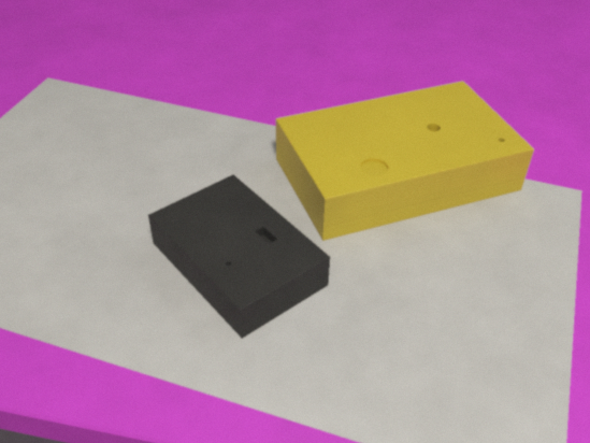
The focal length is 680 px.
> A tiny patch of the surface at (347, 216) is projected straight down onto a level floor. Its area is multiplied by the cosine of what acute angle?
90 degrees
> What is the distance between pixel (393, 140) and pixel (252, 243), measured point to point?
166 mm
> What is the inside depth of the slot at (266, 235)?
9 mm
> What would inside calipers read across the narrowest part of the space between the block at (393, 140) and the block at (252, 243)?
29 mm
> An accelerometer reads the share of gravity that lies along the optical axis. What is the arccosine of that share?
47 degrees
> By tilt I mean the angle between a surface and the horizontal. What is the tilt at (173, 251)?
89 degrees
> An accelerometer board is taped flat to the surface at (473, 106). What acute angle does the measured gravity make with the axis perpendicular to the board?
0 degrees
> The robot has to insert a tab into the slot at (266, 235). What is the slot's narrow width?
9 mm
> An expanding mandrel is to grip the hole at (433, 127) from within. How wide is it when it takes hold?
12 mm
